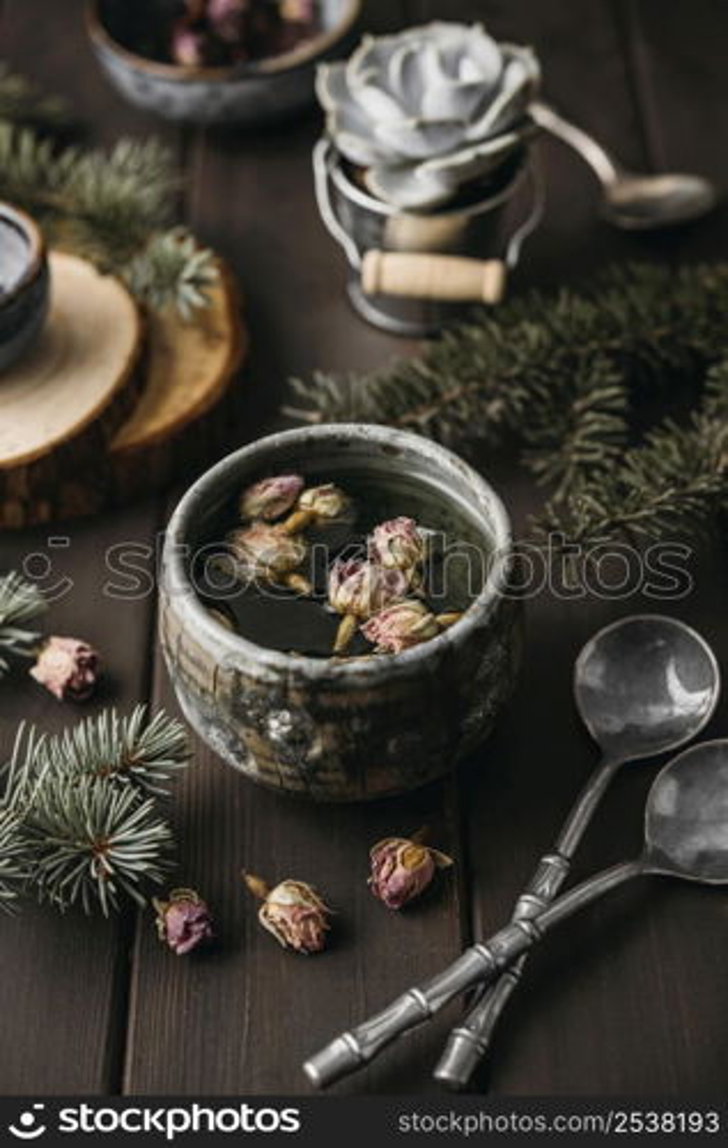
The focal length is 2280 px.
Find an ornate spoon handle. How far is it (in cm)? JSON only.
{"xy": [453, 981], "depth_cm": 61.4}
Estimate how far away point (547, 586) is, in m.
0.73
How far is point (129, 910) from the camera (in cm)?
65.0
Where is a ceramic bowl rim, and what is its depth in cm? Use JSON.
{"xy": [318, 662], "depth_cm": 61.2}
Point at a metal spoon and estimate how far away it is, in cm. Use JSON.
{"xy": [628, 726], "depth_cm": 67.7}
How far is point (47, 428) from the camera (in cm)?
73.9
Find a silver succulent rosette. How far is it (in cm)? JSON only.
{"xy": [428, 111], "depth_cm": 76.5}
